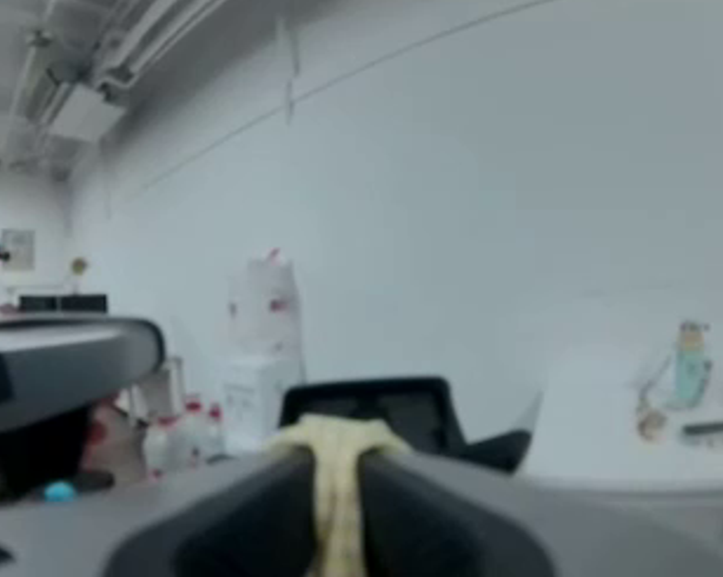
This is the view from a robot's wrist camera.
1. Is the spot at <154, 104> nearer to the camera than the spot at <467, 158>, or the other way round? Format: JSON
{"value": "spot at <467, 158>"}
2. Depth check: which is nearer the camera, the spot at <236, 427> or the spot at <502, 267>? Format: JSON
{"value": "spot at <502, 267>"}
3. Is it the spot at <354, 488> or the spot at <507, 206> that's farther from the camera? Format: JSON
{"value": "spot at <507, 206>"}
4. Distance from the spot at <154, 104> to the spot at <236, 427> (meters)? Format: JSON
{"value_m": 2.76}
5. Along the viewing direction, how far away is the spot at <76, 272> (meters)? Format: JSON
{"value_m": 2.14}
